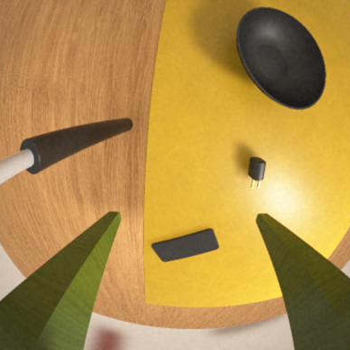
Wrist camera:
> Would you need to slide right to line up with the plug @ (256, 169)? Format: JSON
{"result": true}
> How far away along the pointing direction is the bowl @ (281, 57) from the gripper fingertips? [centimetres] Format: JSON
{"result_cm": 18.2}
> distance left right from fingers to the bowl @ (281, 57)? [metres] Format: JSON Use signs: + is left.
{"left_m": -0.177}
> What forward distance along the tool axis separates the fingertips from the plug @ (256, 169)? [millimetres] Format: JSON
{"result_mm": 150}
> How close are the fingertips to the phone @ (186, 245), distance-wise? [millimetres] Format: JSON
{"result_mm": 282}
